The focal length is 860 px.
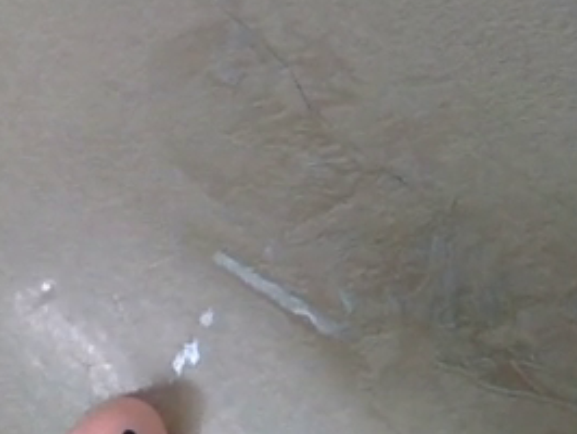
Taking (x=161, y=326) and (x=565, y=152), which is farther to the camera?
(x=161, y=326)

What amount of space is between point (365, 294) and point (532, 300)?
2.5 cm

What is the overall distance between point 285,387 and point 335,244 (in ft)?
0.09

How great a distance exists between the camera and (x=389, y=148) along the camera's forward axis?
14.4 cm

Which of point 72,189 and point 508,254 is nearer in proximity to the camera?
point 508,254

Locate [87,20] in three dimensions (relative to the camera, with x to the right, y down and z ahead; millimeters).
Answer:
(-39, -39, 163)

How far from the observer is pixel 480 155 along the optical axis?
0.457 ft

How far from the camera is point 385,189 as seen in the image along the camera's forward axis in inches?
5.67

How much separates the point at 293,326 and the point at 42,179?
0.193 ft

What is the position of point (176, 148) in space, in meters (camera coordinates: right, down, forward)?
(-0.021, -0.013, 0.157)

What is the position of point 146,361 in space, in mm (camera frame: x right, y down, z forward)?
(-27, 27, 158)

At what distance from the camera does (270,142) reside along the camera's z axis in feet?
0.49

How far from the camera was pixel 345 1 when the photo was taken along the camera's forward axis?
146 mm

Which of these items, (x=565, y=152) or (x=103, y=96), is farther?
(x=103, y=96)

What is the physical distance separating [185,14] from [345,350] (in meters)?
0.07

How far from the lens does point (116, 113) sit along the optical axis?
0.16m

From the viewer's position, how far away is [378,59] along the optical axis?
145mm

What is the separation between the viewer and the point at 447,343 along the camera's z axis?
0.14m

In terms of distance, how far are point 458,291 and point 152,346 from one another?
2.19 inches

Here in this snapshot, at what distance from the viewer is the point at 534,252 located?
137 mm
